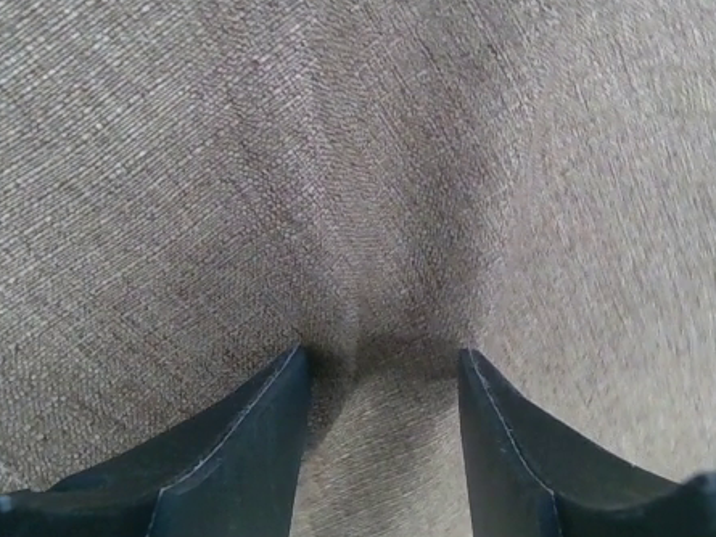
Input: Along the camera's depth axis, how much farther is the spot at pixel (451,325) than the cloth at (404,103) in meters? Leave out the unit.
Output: 0.024
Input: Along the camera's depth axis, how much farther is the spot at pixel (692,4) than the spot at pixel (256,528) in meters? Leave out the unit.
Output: 0.057
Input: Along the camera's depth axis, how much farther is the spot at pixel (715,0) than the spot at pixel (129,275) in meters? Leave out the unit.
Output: 0.021
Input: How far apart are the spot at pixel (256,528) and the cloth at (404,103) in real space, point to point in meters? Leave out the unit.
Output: 0.091
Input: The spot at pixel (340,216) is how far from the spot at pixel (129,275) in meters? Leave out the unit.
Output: 0.046
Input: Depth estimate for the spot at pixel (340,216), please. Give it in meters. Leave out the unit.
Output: 0.142
